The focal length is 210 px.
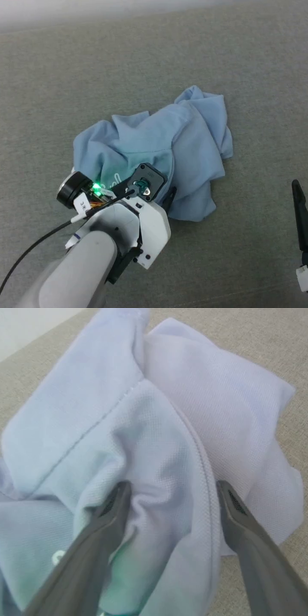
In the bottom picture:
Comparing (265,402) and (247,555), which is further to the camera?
(265,402)

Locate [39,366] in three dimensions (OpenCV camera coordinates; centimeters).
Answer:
(-13.6, -11.4, 26.2)

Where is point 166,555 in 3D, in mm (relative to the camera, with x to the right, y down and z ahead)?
(6, 43, 98)

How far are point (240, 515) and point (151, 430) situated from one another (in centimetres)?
5.1

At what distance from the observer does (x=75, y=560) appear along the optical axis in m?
0.07

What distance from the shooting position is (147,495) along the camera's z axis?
0.10m

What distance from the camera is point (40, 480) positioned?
4.30 inches

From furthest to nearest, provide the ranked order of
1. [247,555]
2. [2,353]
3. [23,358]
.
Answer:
[2,353]
[23,358]
[247,555]

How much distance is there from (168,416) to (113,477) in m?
0.04

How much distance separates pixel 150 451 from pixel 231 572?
9.7 centimetres

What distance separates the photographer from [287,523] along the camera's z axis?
0.12m

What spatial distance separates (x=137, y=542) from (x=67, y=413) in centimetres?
6.7

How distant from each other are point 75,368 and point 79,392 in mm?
14

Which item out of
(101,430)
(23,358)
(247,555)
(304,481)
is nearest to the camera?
(247,555)

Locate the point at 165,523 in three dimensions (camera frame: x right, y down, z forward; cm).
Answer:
(0.5, 2.8, 9.8)

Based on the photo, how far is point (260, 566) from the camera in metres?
0.06

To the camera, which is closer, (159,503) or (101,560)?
(101,560)

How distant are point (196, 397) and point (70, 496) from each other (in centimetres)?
8.0

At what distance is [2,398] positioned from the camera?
0.799 ft

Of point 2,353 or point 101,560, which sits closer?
point 101,560

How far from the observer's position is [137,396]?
0.09 metres

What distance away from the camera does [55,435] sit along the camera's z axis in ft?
0.34

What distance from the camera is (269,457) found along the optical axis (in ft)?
0.38
